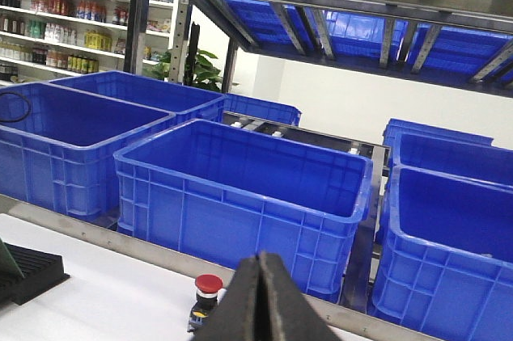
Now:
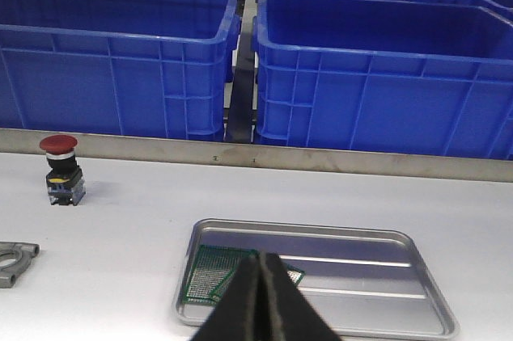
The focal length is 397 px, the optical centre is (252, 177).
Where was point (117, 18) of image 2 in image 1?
[265, 164]
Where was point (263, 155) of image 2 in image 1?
[374, 327]
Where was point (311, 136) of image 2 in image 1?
[426, 322]
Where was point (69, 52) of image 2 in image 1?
[231, 205]
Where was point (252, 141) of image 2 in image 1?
[365, 310]
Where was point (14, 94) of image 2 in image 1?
[180, 224]
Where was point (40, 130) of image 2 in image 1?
[190, 255]
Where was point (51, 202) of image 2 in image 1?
[188, 329]
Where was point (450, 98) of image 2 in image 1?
out of view
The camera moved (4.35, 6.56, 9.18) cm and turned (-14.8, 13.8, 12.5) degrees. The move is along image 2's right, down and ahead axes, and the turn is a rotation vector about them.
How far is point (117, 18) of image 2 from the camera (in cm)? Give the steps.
Same point in image 1: (265, 164)
Lens distortion: small
With the camera's turn undone = (265, 164) rotated by (14.8, -13.8, -12.5) degrees = (152, 65)
Shift in y = 65 - 18 = 47 px
Pixels from centre = 65 - 177 = -112 px
Depth = (focal length × move down - pixels from centre × move ahead) / shift = (397 × 6.56 - (-112) × 9.18) / 47 = (2604.32 - (-1028.16)) / 47 = 3632.48 / 47 = 77.3 cm
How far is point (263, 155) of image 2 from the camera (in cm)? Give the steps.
Same point in image 1: (374, 327)
Lens distortion: small
With the camera's turn undone = (374, 327) rotated by (14.8, -13.8, -12.5) degrees = (287, 197)
Shift in y = 197 - 155 = 42 px
Pixels from centre = 197 - 177 = 20 px
Depth = (focal length × move down - pixels from centre × move ahead) / shift = (397 × 6.56 - 20 × 9.18) / 42 = (2604.32 - 183.6) / 42 = 2420.72 / 42 = 57.6 cm
